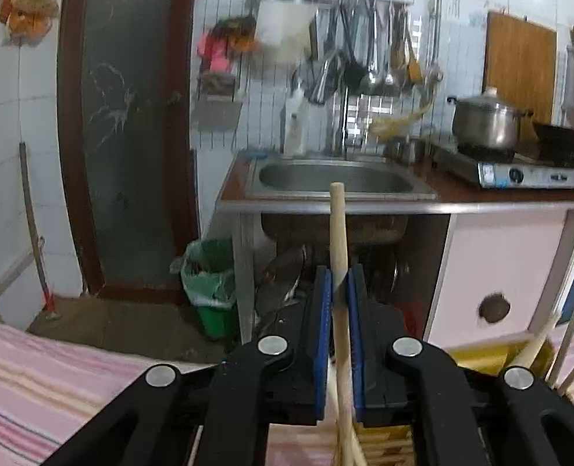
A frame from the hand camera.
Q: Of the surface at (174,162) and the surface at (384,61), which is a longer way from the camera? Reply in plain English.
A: The surface at (174,162), it's more distant.
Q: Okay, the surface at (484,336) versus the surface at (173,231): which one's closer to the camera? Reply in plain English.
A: The surface at (484,336), by the look of it.
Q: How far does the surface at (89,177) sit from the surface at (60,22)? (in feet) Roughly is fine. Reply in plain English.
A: They're about 2 feet apart.
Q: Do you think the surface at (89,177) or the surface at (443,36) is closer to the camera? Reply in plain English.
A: That would be the surface at (443,36).
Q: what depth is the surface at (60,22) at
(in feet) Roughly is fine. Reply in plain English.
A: Approximately 4 feet.
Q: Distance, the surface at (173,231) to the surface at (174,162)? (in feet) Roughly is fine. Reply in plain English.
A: Looks like 1 foot.
